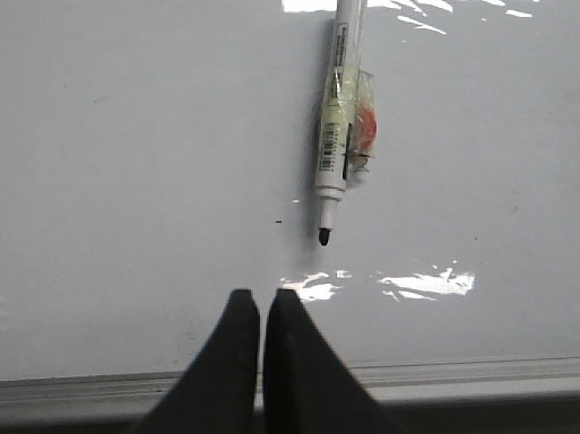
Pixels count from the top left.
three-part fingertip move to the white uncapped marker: right 4 centimeters / up 1 centimeter / forward 16 centimeters
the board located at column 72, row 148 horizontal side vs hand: left
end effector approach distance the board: 17 centimeters
